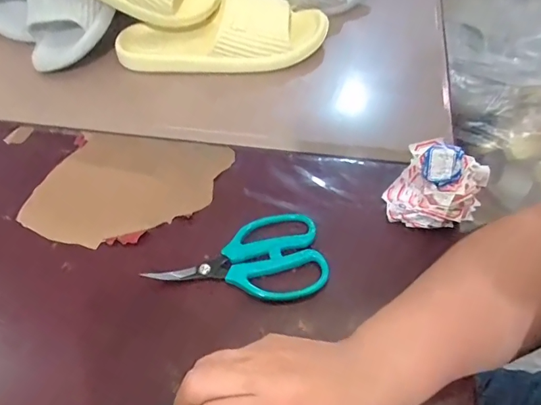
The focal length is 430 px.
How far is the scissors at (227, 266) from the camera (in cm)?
37.3
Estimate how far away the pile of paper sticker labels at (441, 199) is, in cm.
38.9
